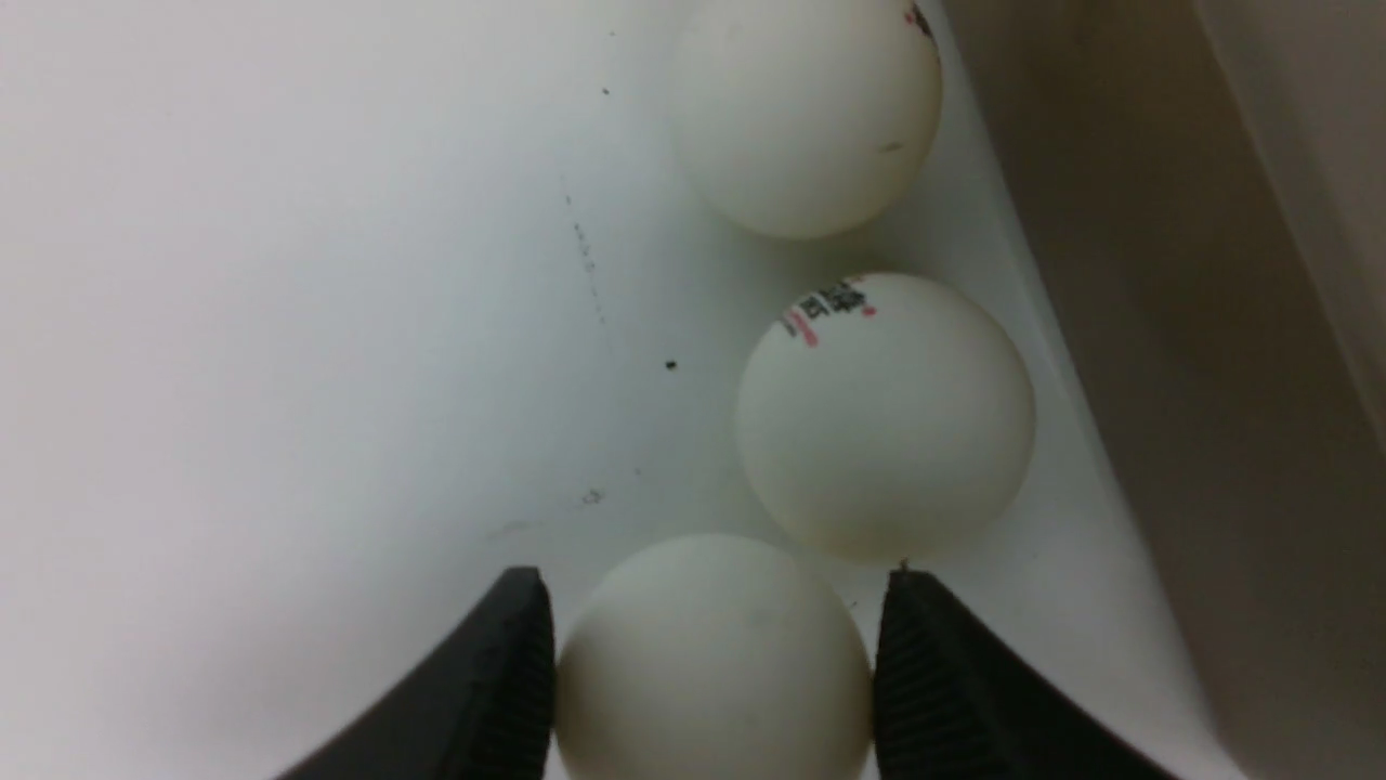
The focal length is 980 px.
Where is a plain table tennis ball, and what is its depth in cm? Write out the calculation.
Position in the image: (715, 670)
Endpoints: (561, 657), (866, 657)
Size in the image = 866 - 561 = 305 px
Physical size: about 3.5 cm
Distance from the camera = focal length * physical size / size in the image = 980 * 3.5 / 305 = 11.2 cm
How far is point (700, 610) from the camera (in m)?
0.109
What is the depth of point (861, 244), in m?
0.162
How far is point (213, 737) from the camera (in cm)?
12.7
